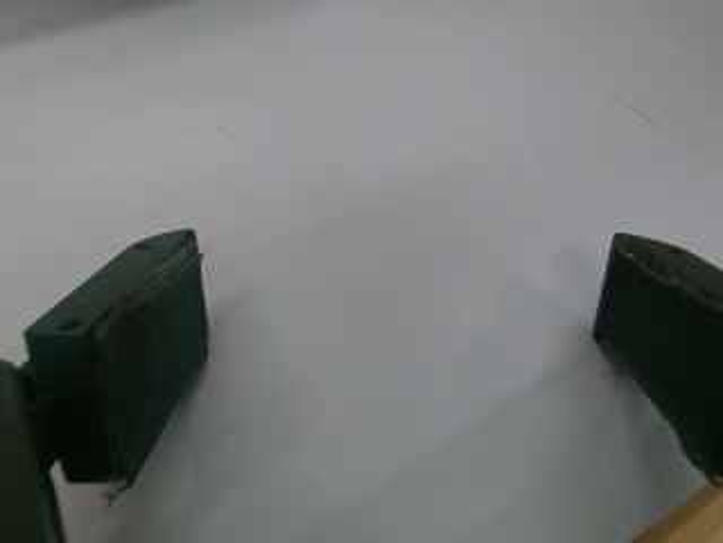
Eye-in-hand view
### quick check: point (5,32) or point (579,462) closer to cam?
point (579,462)

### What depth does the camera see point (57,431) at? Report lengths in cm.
around 6.1 cm

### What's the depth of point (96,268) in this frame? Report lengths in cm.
around 11.3 cm

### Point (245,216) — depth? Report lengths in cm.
around 12.2 cm

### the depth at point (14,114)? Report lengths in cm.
around 14.3 cm

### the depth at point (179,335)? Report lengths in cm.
around 8.1 cm

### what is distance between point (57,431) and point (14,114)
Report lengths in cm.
around 12.2 cm

